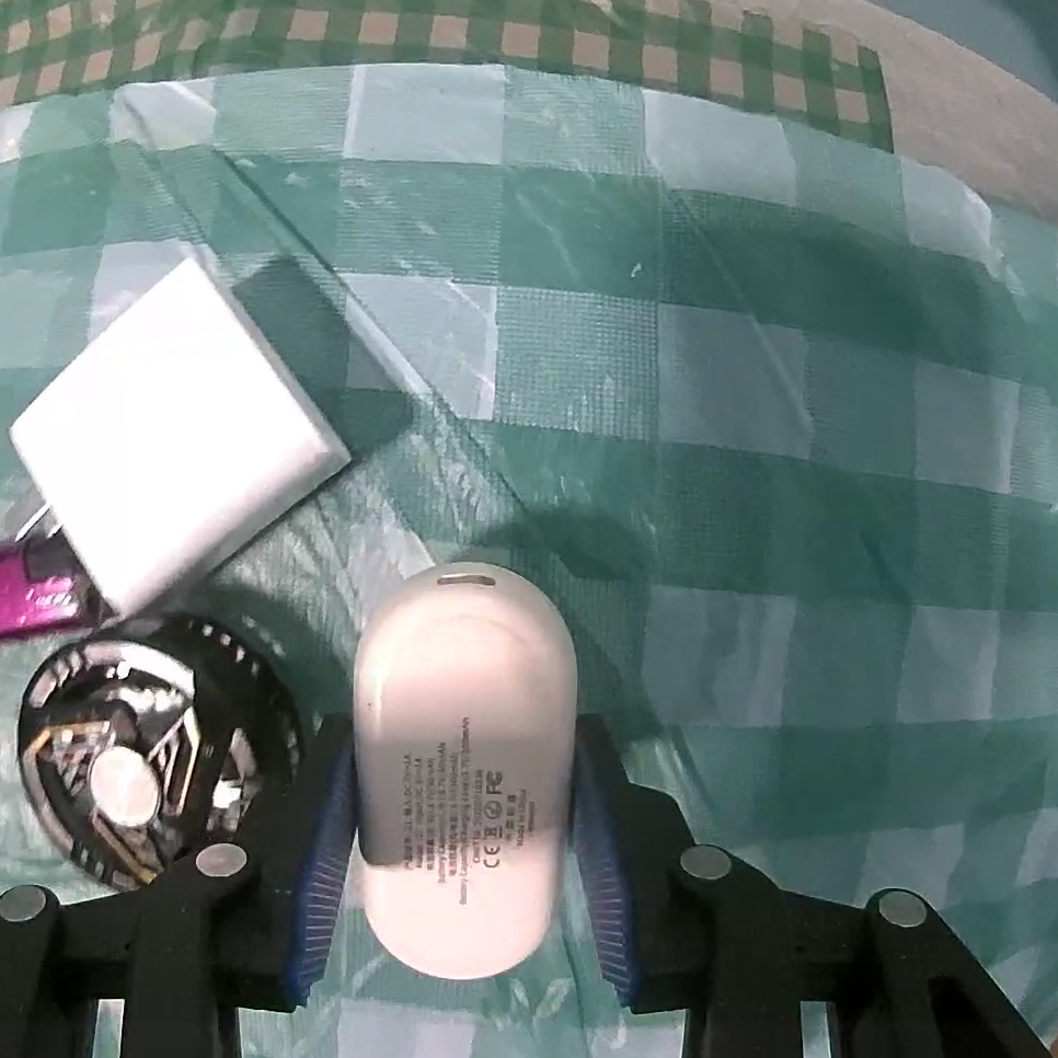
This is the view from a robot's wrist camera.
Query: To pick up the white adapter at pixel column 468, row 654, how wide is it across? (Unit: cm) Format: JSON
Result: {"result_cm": 3.3}
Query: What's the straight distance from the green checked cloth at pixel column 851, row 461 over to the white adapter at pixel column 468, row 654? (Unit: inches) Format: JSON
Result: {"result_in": 3.9}
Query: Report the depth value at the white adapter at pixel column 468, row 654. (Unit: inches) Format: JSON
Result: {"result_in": 3.9}
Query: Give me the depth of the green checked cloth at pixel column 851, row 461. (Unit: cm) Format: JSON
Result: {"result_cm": 13.1}
